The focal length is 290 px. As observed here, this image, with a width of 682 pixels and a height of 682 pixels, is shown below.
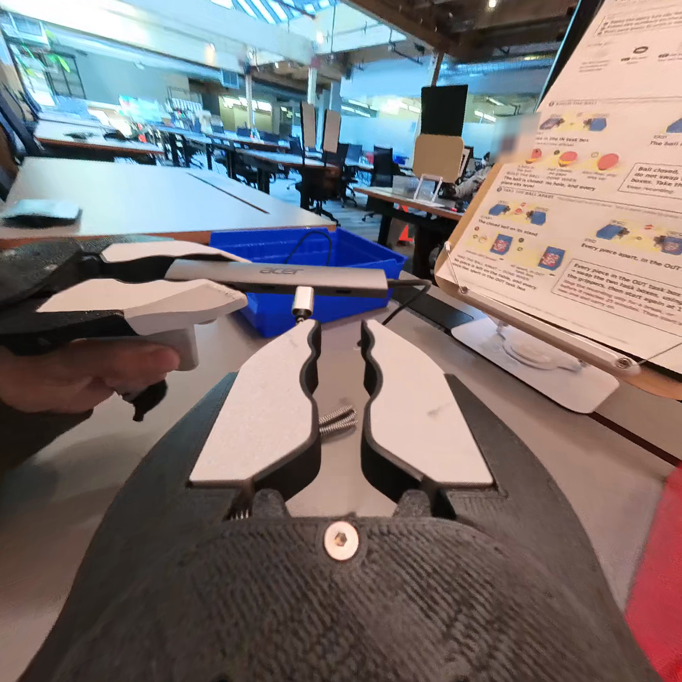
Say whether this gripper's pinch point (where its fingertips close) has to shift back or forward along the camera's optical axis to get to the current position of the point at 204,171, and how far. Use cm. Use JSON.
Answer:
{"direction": "forward", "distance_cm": 144.2}

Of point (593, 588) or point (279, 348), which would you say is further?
point (279, 348)

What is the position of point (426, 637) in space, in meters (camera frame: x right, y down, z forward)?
(0.012, 0.042, 0.040)

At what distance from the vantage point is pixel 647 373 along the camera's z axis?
301 millimetres

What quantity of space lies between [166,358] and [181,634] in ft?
0.49

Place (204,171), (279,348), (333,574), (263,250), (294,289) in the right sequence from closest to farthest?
(333,574), (279,348), (294,289), (263,250), (204,171)

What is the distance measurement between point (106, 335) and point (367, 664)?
0.530ft

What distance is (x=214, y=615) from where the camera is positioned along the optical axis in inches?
1.65

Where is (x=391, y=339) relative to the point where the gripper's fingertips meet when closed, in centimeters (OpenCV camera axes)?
(2.0, 0.7, -3.3)

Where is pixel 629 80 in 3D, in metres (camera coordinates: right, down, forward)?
(0.354, -0.320, 0.351)

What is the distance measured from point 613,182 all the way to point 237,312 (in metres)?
0.54

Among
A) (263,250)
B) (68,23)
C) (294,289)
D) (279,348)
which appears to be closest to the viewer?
(279,348)

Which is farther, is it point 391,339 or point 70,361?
point 70,361

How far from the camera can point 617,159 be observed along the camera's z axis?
340 millimetres

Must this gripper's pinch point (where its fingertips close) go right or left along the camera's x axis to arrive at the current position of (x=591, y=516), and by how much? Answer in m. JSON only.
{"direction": "right", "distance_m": 0.231}

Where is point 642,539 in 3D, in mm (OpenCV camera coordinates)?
(268, 176, 254)

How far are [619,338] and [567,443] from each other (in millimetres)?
131

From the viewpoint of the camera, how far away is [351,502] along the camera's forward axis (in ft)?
0.81

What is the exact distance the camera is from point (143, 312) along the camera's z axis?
0.446 feet

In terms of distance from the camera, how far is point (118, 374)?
16.5 centimetres

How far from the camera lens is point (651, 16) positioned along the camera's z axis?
0.35 meters

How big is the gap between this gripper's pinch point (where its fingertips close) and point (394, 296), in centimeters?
49.9

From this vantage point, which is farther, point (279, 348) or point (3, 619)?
point (3, 619)

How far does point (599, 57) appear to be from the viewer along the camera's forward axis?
0.38 metres

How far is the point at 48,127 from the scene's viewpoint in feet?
7.90

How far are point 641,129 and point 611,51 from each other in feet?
0.44

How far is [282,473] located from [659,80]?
0.57m
